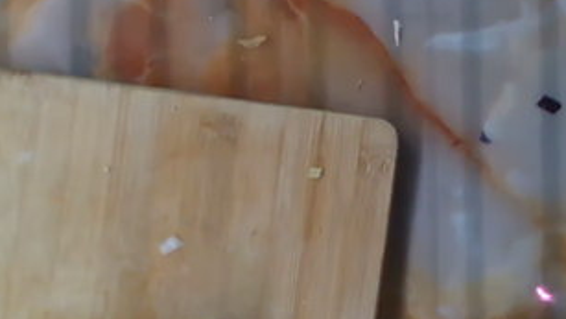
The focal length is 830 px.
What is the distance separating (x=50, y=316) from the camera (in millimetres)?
409

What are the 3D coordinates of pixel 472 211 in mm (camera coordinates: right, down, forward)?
(98, 27, 423)

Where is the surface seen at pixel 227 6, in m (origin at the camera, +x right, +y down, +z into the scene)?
(-0.028, -0.078, 0.429)

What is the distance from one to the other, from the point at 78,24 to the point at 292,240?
155 mm

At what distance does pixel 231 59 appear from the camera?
42.8 cm

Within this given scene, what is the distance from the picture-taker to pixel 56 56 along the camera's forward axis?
43.1cm

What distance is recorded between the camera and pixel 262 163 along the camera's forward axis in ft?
1.34

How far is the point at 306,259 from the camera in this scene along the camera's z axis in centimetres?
40.7

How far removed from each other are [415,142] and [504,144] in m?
0.05

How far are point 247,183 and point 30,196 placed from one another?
0.11 meters

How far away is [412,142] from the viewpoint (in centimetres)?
42.5

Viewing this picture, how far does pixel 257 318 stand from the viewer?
1.335ft

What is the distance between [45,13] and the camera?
43.1 cm

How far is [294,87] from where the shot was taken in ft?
1.40

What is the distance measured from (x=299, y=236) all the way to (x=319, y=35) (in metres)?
0.10

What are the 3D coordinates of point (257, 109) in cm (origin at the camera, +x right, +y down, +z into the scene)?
(-1.3, -2.4, 41.1)

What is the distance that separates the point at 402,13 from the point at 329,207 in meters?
0.11

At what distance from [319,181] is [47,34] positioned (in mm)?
158
